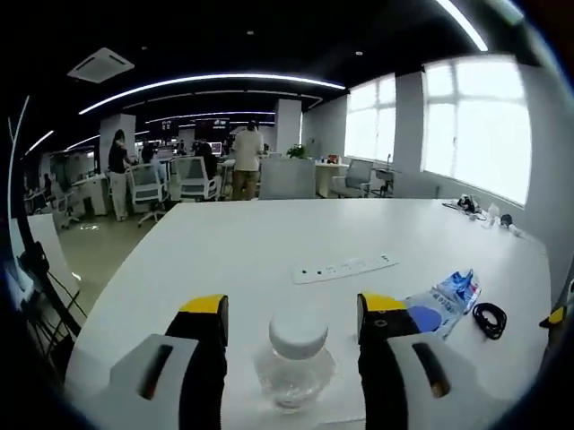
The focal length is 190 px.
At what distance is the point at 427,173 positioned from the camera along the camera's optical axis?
2233 mm

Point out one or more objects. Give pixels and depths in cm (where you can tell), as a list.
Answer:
- clear plastic bottle [297,356]
- blue packet [448,300]
- white power strip [345,268]: 42.3 cm
- black cable coil [490,319]
- white table [242,242]: 52.0 cm

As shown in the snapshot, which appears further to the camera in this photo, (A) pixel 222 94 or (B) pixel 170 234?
(A) pixel 222 94

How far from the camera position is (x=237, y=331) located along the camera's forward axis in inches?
9.61

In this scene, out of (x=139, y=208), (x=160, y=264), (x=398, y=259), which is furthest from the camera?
(x=139, y=208)

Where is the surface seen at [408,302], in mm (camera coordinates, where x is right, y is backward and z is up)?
(218, -280, -169)

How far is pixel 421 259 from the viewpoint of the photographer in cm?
44.8

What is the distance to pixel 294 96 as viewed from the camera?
5.040 metres

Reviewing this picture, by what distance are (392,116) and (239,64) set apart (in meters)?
3.135

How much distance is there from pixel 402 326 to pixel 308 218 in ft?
2.165

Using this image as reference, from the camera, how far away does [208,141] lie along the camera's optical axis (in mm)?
2859

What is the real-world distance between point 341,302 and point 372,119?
4042mm

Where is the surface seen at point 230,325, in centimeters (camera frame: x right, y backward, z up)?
(-10.2, -25.4, -18.1)

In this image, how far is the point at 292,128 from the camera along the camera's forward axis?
547.0 centimetres

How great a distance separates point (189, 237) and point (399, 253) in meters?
0.634

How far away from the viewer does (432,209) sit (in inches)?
37.91

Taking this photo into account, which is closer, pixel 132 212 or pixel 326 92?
pixel 132 212

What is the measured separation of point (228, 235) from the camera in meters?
0.556
